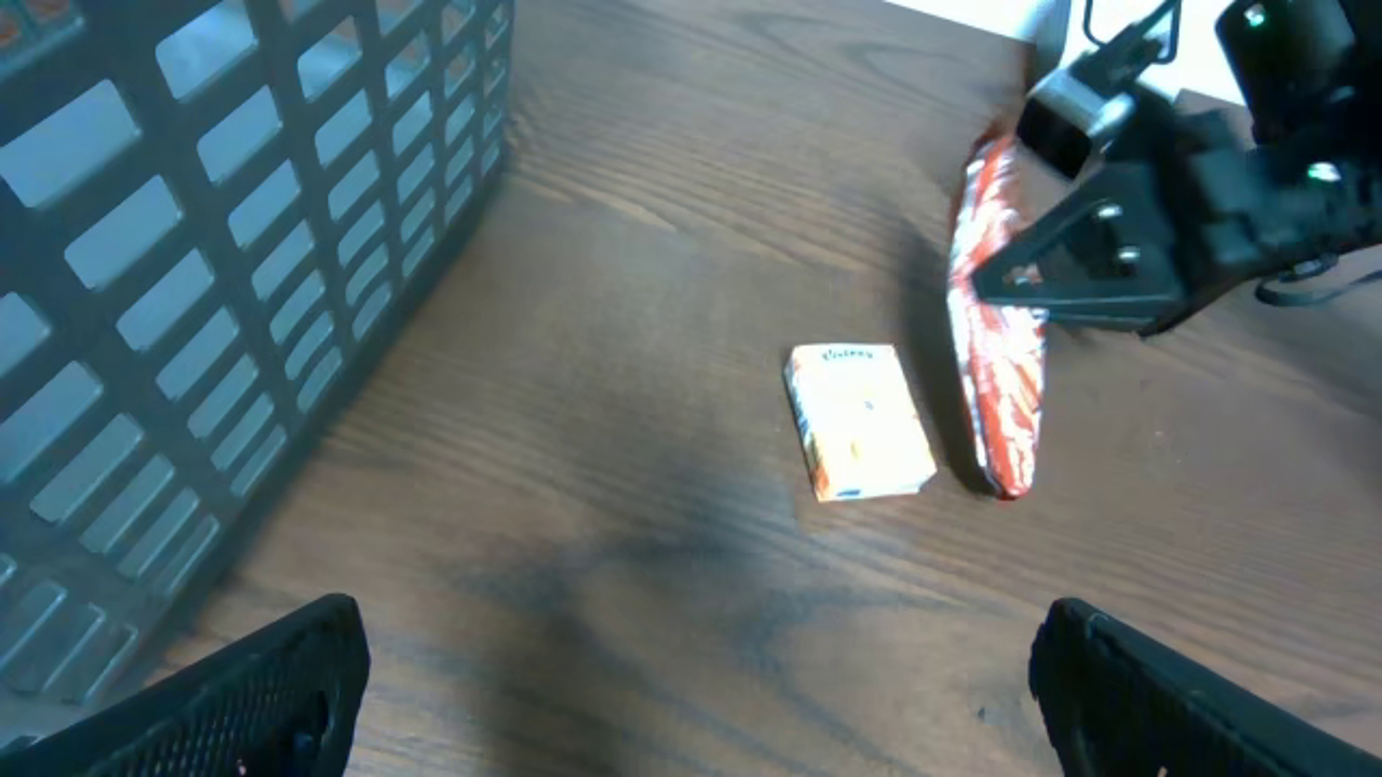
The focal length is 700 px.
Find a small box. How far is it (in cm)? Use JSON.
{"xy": [866, 445], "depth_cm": 31.9}
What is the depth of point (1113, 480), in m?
0.362
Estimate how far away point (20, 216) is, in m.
0.122
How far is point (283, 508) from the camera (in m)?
0.275
